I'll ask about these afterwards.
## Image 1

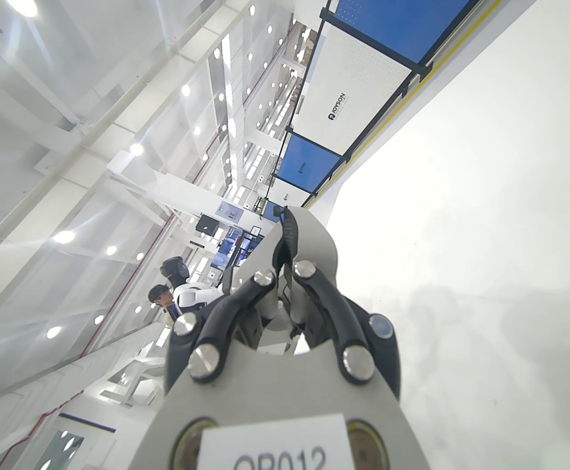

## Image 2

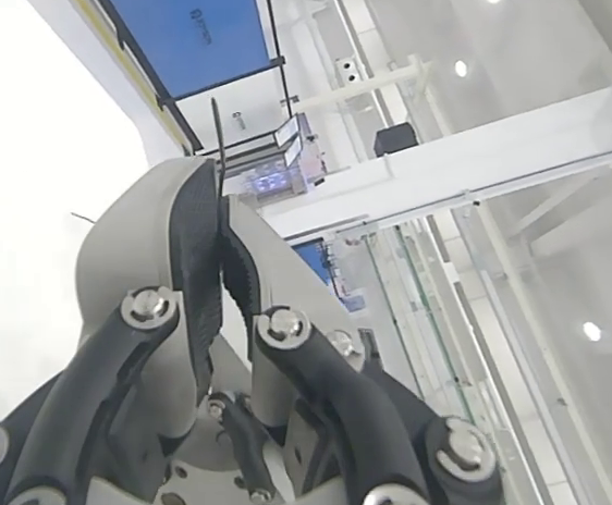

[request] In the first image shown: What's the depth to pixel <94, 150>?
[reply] Approximately 4.13 m.
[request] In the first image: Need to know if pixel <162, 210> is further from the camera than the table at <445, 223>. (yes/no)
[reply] Yes.
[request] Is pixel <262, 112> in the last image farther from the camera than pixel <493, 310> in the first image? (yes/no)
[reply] Yes.
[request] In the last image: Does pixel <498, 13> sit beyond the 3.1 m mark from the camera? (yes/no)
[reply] Yes.
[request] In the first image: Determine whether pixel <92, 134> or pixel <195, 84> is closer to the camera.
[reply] Pixel <92, 134>.
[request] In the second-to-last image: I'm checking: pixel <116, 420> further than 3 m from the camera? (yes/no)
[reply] Yes.
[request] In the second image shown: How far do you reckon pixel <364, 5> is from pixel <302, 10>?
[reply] Approximately 0.78 m.
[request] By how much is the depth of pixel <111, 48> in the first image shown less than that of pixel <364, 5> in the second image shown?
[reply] 1.75 m.
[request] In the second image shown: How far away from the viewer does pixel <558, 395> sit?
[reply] Approximately 5.61 m.
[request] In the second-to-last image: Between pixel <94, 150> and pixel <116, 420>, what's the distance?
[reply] Approximately 6.92 m.
